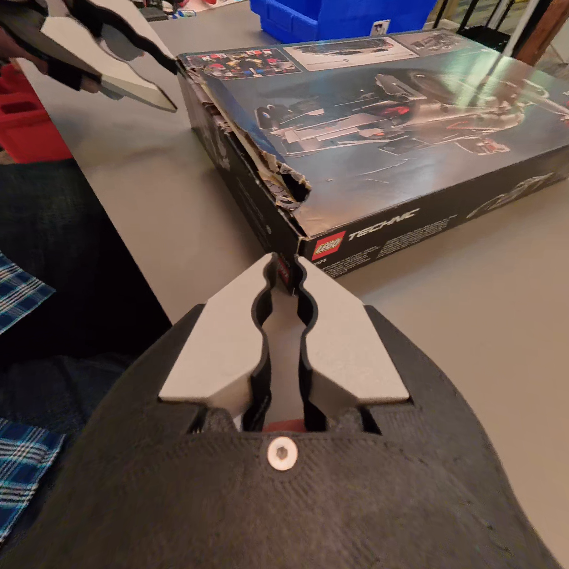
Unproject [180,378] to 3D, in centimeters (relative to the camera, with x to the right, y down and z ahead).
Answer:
(-2.8, 2.5, 6.8)

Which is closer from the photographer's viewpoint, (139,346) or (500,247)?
(500,247)

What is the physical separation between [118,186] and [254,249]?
15.4 cm

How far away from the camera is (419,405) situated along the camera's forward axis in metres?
0.06

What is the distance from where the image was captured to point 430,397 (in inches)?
2.54

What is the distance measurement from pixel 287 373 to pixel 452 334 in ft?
0.42

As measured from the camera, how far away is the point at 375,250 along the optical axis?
194mm

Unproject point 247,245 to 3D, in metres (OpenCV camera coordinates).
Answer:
(-0.032, -0.034, 0.218)

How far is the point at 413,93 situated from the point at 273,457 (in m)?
0.32

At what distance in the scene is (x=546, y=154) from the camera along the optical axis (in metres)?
0.20

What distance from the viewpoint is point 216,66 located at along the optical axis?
9.39 inches

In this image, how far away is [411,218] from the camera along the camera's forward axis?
178 mm

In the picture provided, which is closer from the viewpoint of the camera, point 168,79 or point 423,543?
point 423,543

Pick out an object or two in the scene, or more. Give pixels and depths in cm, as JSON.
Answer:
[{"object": "grey table", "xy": [472, 304], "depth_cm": 20.2}, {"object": "blue bin", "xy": [343, 5], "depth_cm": 37.4}, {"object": "lego set box", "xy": [408, 161], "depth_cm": 18.0}, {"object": "red bin", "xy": [21, 126], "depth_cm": 103.9}]

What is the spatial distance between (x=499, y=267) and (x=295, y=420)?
0.725 ft

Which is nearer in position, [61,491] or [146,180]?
[61,491]

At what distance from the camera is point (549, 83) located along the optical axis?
0.887 ft

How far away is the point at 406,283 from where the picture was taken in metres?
0.21
